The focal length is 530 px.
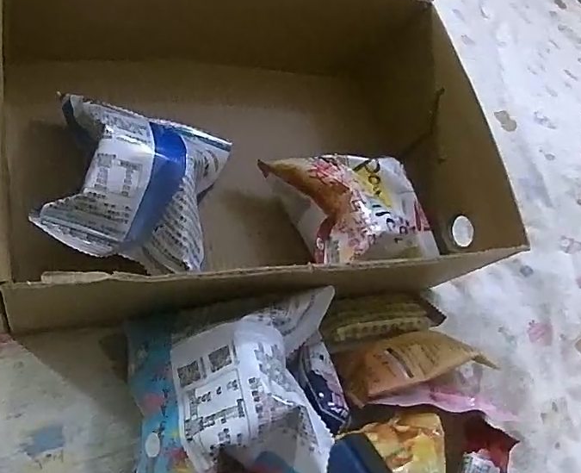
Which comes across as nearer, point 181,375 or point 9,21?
point 181,375

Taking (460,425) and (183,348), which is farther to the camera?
(460,425)

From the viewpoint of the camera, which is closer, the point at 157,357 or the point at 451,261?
the point at 157,357

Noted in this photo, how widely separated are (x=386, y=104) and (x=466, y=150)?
0.086 m

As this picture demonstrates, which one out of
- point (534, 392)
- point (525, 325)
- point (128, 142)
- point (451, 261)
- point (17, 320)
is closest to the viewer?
point (17, 320)

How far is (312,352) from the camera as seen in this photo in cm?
25.5

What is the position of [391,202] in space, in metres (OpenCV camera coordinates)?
(0.063, -0.021, 0.327)

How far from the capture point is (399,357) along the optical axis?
272 mm

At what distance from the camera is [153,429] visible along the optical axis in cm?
19.4

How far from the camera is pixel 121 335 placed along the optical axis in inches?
9.92

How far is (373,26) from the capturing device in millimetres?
356

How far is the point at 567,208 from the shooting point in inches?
18.11

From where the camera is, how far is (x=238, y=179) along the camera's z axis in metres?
0.330

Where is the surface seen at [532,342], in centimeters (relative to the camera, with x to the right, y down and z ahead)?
(18.0, 6.9, 35.3)

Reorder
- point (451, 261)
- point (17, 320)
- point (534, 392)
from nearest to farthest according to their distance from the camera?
1. point (17, 320)
2. point (451, 261)
3. point (534, 392)

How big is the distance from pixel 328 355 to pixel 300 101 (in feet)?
0.644

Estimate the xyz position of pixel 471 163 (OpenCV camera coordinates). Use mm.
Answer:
(119, -48, 331)

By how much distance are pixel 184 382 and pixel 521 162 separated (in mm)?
404

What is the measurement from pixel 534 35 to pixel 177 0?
73.7cm

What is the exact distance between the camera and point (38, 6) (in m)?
0.253

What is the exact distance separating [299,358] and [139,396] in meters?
0.077

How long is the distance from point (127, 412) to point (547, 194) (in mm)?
419

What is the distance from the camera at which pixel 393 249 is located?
1.000 ft
